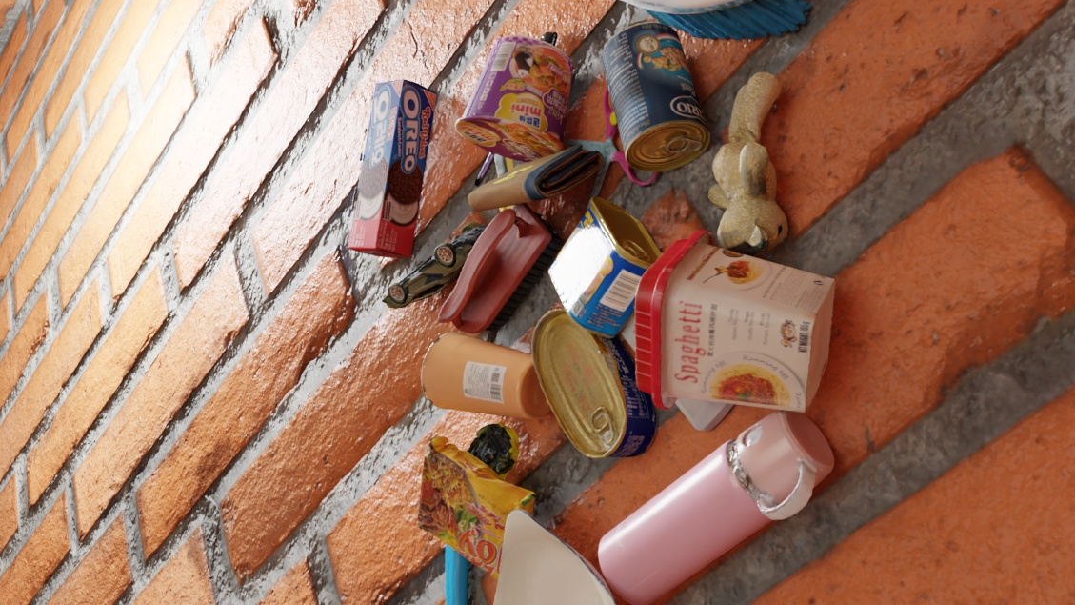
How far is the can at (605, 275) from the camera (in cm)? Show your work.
Edge pixels: (634, 217), (574, 319)
True span ≈ 10.6 cm
Span in pixels = √((634 - 574)² + (319 - 217)²) = 118 px
Focal length ≈ 870 px
Distance = focal length · true span / span in pixels = 870 · 10.6 / 118 = 78.2 cm
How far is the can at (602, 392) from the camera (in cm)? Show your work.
Edge pixels: (557, 309), (624, 458)
True span ≈ 14.5 cm
Span in pixels = √((624 - 557)² + (458 - 309)²) = 163 px
Distance = focal length · true span / span in pixels = 870 · 14.5 / 163 = 77.4 cm
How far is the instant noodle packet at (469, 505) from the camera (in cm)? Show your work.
Edge pixels: (427, 449), (531, 513)
True span ≈ 11.4 cm
Span in pixels = √((531 - 427)² + (513 - 449)²) = 122 px
Distance = focal length · true span / span in pixels = 870 · 11.4 / 122 = 81.3 cm
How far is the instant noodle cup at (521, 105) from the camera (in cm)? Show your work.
Edge pixels: (516, 35), (516, 160)
True span ≈ 12.4 cm
Span in pixels = 160 - 35 = 125 px
Distance = focal length · true span / span in pixels = 870 · 12.4 / 125 = 86.3 cm
